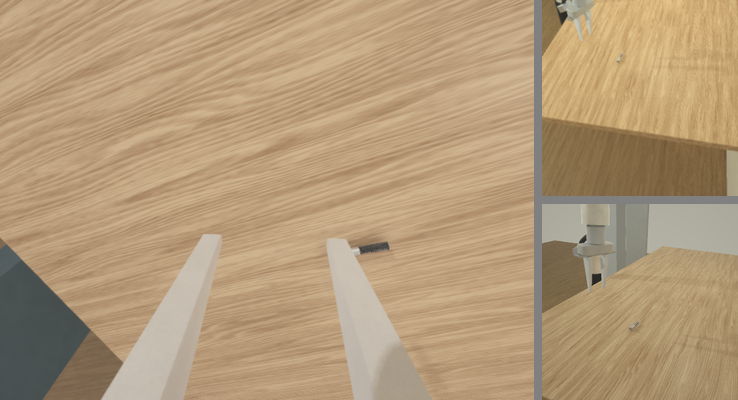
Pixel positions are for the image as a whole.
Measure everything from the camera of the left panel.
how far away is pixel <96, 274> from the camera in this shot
30 cm.
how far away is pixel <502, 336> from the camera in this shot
30 cm.
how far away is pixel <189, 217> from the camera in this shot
26 cm.
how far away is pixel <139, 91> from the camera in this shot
21 cm.
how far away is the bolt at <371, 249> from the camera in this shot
25 cm.
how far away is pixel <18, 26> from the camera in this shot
19 cm.
